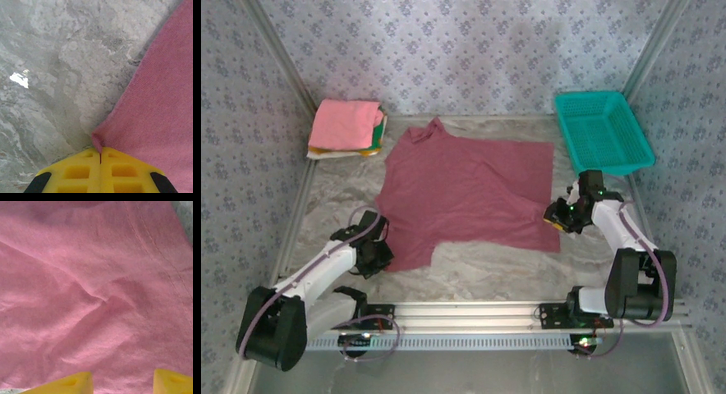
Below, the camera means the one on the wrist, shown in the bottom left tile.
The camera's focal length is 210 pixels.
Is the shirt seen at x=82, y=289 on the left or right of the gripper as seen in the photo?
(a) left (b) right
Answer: a
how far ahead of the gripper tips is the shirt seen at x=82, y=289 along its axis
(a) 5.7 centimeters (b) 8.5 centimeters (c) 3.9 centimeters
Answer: b
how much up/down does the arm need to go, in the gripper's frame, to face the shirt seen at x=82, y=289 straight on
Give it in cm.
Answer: Up by 0.8 centimeters
